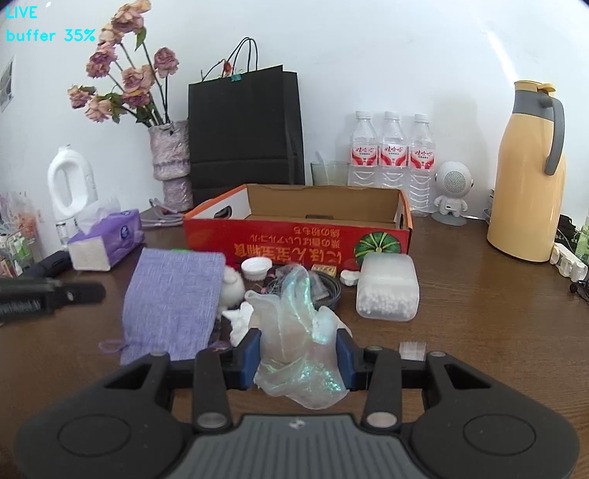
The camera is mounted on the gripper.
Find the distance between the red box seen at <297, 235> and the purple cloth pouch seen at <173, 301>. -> My estimate is 17.6 cm.
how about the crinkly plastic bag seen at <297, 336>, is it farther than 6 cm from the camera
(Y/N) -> Y
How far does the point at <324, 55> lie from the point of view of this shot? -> Close to 56.4 cm.
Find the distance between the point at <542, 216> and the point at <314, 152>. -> They're about 50.6 cm apart.
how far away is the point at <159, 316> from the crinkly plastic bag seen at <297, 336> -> Just about 18.2 cm.
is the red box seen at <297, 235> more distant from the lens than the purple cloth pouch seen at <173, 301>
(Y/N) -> Y
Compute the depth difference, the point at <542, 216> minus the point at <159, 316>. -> 9.4 cm behind.
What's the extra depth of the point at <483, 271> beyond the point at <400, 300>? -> Approximately 9.0 cm.
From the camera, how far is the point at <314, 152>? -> Estimated at 66.5 cm.
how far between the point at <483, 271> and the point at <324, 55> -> That's roughly 55.1 cm.
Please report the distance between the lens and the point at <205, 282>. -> It's roughly 28.2 cm from the lens.
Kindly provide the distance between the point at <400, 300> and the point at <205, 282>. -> Roughly 19.7 cm in a straight line.
